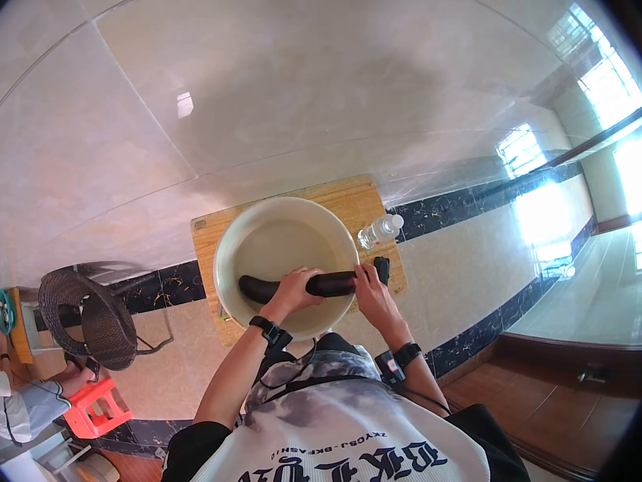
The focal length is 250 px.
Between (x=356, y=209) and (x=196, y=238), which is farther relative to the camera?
(x=356, y=209)

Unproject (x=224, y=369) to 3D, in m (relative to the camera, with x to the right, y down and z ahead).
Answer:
(-0.169, 0.232, 0.378)

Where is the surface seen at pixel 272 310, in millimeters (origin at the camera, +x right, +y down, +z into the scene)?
(-97, 141, 483)

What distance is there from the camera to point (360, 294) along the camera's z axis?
520 mm

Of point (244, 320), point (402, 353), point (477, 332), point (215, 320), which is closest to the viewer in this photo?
point (402, 353)

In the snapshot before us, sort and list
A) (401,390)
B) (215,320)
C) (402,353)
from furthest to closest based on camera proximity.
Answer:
1. (215,320)
2. (402,353)
3. (401,390)

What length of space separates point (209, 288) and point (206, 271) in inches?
2.03

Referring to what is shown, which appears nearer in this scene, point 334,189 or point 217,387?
point 217,387

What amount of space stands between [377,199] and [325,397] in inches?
24.69

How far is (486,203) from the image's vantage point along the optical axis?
1.94 meters

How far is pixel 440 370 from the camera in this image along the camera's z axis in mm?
1607

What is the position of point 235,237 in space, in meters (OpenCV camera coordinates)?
(-0.215, -0.009, 0.596)

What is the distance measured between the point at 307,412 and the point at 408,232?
5.032 ft

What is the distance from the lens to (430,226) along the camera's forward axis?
67.58 inches

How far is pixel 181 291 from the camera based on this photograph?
1358 millimetres

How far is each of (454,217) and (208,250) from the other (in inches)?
72.51

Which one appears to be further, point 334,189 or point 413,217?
point 413,217

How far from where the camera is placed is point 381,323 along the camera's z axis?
1.577 feet

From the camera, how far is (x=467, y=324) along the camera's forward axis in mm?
1677

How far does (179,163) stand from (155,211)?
0.25 meters

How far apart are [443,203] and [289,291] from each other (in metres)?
1.74

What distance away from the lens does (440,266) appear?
169.1 cm

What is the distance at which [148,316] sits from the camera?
130.3 cm
